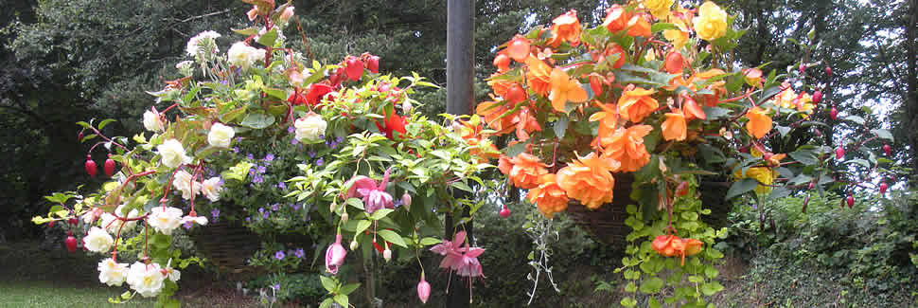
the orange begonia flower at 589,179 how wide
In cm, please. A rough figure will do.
11 cm

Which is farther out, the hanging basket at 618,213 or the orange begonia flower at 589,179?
the hanging basket

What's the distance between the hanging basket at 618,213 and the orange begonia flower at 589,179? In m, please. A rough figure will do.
0.35 m

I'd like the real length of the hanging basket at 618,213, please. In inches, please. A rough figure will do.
14 in

